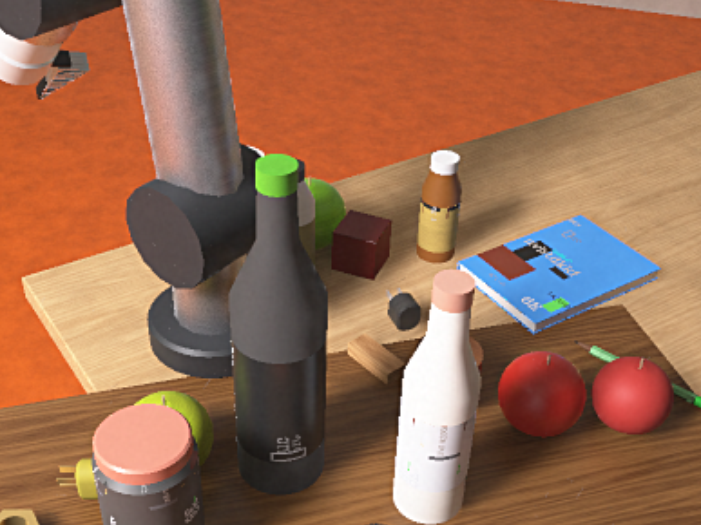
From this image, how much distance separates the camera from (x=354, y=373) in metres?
0.960

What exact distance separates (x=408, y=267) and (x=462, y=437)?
37.6 centimetres

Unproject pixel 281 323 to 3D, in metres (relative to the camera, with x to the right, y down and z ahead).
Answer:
(-0.051, 0.045, 0.723)

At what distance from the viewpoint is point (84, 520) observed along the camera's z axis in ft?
2.632

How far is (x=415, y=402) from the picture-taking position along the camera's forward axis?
74.1cm

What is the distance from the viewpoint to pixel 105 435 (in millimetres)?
700

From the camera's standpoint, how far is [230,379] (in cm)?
94.8

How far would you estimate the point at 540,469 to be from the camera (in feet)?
2.837

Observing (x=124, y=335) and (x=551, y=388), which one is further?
(x=124, y=335)

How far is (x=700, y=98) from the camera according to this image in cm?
148.7

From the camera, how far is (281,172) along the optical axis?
0.678m

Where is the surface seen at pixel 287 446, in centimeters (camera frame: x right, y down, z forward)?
(-5.2, 15.1, 79.7)

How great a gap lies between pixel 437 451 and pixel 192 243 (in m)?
0.277

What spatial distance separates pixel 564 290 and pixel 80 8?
56.2cm

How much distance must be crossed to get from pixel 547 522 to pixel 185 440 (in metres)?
0.321
